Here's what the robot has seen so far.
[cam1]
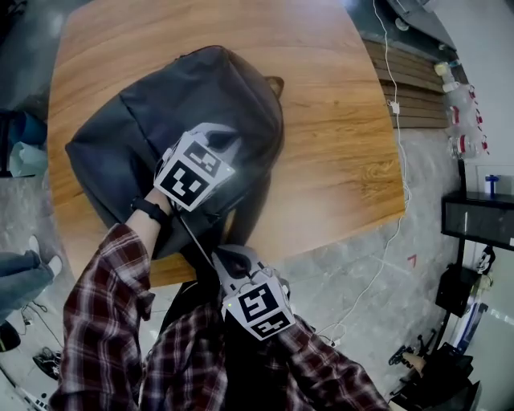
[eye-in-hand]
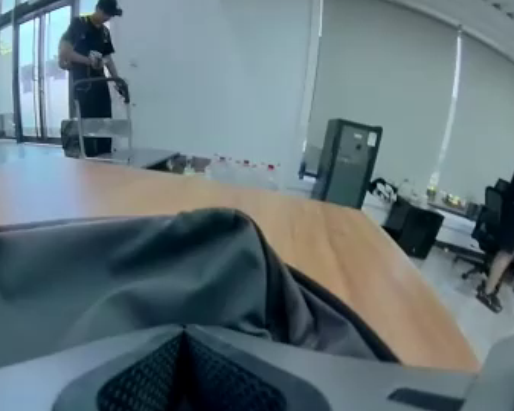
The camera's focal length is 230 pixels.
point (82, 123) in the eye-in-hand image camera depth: 1.44 m
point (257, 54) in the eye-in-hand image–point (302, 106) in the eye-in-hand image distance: 0.72 m
